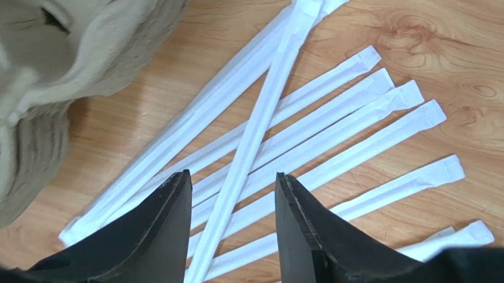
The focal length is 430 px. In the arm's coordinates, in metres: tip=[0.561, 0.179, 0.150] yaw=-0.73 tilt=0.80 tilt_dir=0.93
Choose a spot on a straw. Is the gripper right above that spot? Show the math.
Straw: pixel (307, 8)
Spot straight below the gripper: (251, 144)
Gap right in the image ≈ 0.034 m
Gap up in the image ≈ 0.082 m
Image right, in the arm's axes = (cos(yaw), sin(yaw)) = (cos(-0.73), sin(-0.73)) = (0.745, -0.667)
Image up, in the arm's axes = (-sin(yaw), cos(yaw)) = (0.667, 0.745)
Move = gap right × image right + gap up × image up = 0.034 × (0.745, -0.667) + 0.082 × (0.667, 0.745) = (0.080, 0.038) m
Target = tip + move = (0.561, 0.179) + (0.080, 0.038) = (0.641, 0.217) m
Length of the move = √(0.080² + 0.038²) = 0.089 m
Lined up (within 0.02 m)? 0.089 ≥ 0.02, so no
